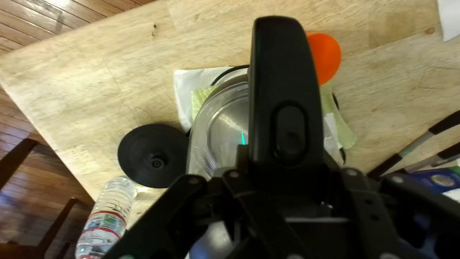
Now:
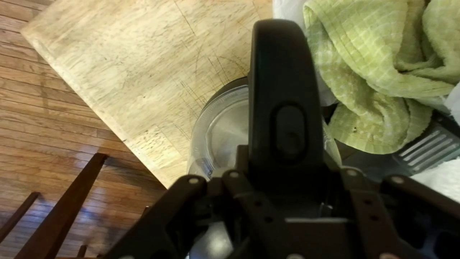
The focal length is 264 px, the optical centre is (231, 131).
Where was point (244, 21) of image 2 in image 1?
[155, 89]
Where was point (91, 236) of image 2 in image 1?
[4, 222]
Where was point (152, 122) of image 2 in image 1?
[80, 141]
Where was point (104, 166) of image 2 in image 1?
[32, 152]
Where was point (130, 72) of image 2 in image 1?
[68, 105]
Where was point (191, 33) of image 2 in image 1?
[117, 89]
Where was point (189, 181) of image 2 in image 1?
on the gripper
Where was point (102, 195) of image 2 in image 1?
[25, 180]
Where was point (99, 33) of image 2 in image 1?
[48, 77]
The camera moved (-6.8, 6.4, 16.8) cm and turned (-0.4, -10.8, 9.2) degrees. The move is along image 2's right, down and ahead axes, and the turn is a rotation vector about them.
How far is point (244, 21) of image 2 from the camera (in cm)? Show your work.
Same point in image 1: (155, 89)
Lens distortion: small
Without the rotation = (155, 89) rotated by (0.4, 10.8, -9.2) degrees = (201, 97)
Shift in y = 97 − 21 = 76 px
Pixels from centre = 97 − 131 = -34 px
Depth = (focal length × move down − pixels from centre × move ahead) / shift = (264 × 6.4 − (-34) × 16.8) / 76 = (1689.6 − (-571.2)) / 76 = 2260.8 / 76 = 29.7 cm
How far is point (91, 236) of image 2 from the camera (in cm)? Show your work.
Same point in image 1: (4, 222)
Lens distortion: small
Without the rotation = (4, 222) rotated by (0.4, 10.8, -9.2) degrees = (94, 236)
Shift in x = 94 − 91 = 3 px, too small to triangulate
Depth ≈ 179.7 cm
